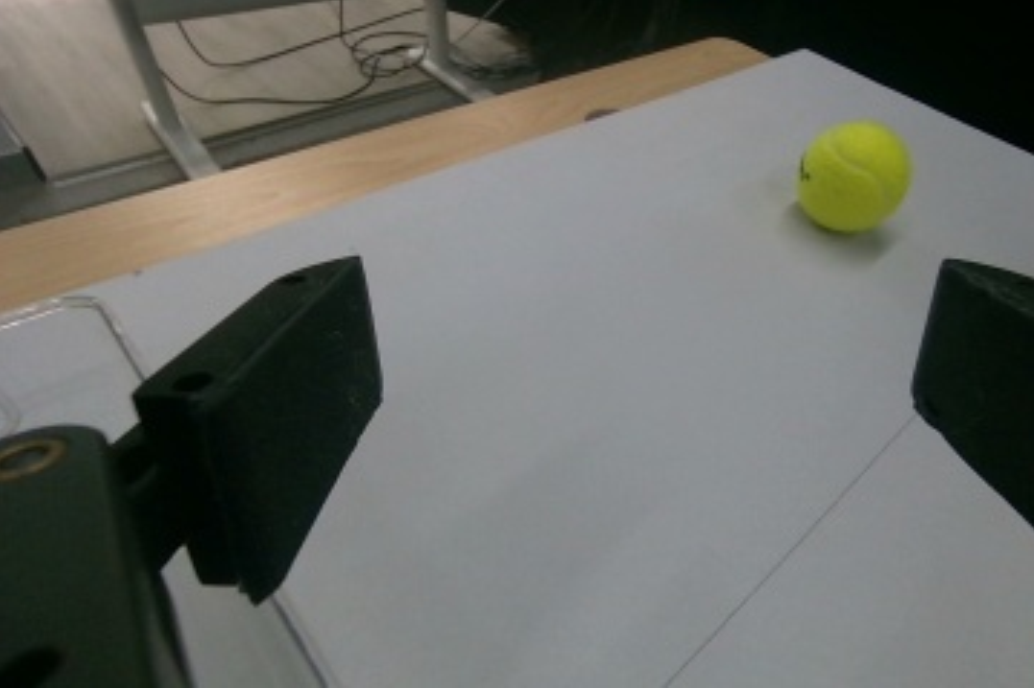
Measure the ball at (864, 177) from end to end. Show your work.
Real size ≈ 6.4 cm
Edge pixels: (796, 177), (908, 177)
Size in the image = 908 - 796 = 112 px
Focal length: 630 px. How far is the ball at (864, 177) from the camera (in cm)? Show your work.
Distance = focal length × real size / size in the image = 630 × 6.4 / 112 = 36.0 cm
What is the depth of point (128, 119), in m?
1.61
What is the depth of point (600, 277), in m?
0.34
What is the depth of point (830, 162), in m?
0.37
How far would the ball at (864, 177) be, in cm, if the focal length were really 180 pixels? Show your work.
Distance = focal length × real size / size in the image = 180 × 6.4 / 112 = 10.3 cm
